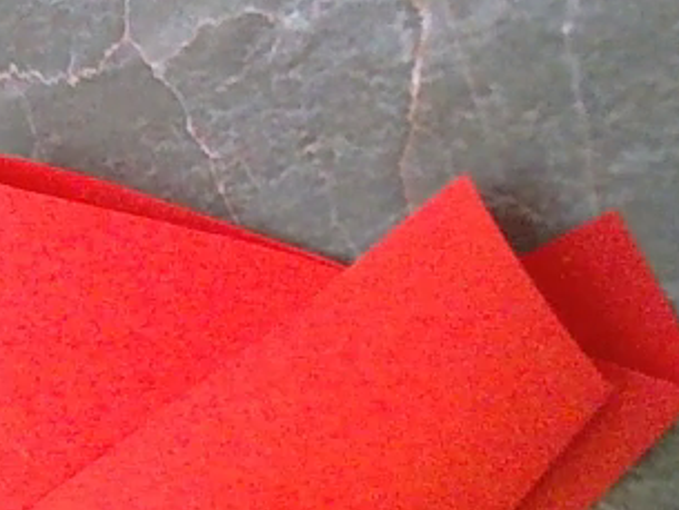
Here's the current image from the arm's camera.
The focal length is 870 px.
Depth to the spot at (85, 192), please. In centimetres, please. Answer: The spot at (85, 192) sits about 9.4 centimetres away.
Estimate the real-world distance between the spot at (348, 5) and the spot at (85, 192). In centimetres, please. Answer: My estimate is 3.7 centimetres.
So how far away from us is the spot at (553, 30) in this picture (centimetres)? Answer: Looks like 6.7 centimetres.
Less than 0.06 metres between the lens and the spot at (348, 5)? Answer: No
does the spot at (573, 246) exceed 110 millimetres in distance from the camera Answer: No
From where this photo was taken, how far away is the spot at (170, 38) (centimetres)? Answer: Maybe 8.7 centimetres.
